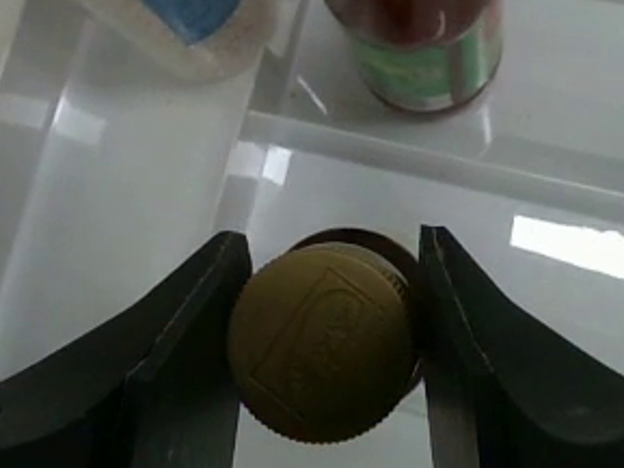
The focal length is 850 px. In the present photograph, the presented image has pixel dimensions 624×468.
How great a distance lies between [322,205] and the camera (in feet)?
1.038

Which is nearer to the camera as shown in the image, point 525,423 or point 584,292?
point 525,423

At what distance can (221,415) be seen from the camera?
117 millimetres

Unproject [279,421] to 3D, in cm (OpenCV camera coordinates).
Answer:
(-0.4, 2.5, 11.9)

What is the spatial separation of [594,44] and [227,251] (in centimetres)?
21.9

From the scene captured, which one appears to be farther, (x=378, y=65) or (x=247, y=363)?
(x=378, y=65)

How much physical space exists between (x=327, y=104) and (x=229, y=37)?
0.045m

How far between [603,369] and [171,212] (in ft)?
0.850

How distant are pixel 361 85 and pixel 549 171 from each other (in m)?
0.076

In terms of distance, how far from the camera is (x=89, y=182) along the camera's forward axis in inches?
13.34

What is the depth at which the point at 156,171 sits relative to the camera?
334 millimetres

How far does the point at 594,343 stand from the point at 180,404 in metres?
0.228

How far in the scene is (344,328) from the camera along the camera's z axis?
0.119 meters

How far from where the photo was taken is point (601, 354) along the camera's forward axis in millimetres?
292

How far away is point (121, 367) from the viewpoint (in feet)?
0.294

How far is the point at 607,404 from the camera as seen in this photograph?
7.3cm

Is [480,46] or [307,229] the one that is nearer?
[480,46]

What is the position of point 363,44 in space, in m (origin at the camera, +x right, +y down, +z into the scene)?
(0.015, -0.054, 0.236)

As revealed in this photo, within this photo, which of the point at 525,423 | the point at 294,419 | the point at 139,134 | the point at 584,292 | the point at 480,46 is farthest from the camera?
the point at 139,134

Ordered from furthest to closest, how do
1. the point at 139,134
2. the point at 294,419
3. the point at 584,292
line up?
1. the point at 139,134
2. the point at 584,292
3. the point at 294,419

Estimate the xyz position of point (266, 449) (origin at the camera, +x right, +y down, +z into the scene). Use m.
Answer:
(-0.016, 0.075, 0.312)

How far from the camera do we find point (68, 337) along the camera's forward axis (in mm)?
333
